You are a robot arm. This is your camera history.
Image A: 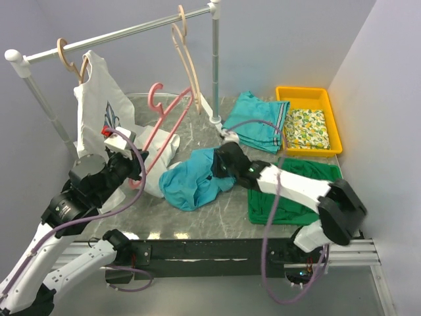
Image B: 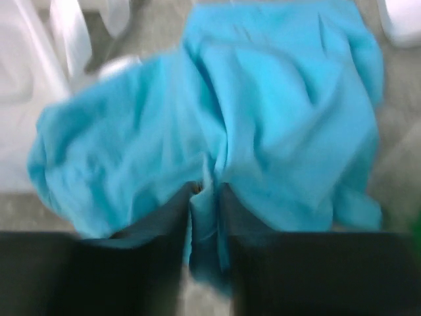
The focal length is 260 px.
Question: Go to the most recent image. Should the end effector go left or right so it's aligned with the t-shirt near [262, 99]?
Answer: right

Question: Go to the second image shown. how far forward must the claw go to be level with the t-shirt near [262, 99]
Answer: ~5.1cm

